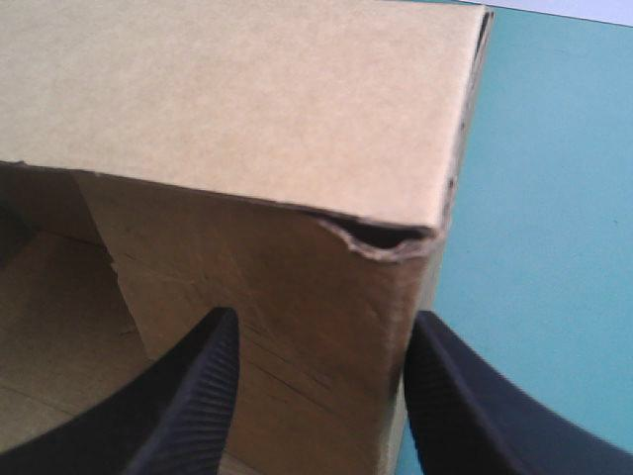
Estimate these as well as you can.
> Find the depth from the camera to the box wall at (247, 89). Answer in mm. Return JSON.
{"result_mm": 120}
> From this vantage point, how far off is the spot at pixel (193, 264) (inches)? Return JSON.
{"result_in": 4.9}
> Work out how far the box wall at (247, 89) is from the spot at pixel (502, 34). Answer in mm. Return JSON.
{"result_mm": 377}
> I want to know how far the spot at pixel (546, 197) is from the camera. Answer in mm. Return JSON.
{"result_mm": 324}
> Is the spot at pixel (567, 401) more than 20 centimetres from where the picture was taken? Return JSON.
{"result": true}
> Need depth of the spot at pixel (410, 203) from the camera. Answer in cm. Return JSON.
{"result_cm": 9.0}
